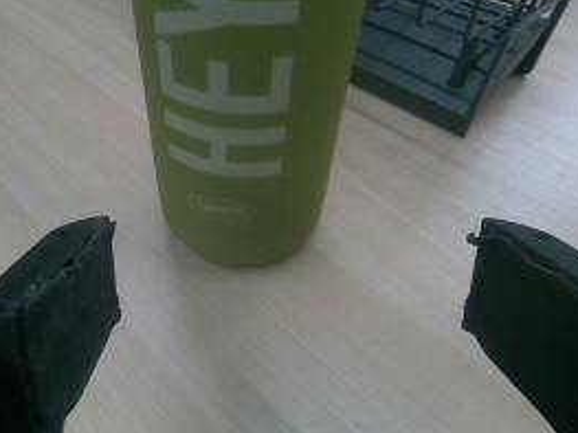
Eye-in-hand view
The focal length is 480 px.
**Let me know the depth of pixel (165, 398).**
0.159 m.

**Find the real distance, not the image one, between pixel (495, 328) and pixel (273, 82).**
0.082 m.

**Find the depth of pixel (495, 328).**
0.093 m.

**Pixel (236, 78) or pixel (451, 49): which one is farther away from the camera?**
Pixel (451, 49).

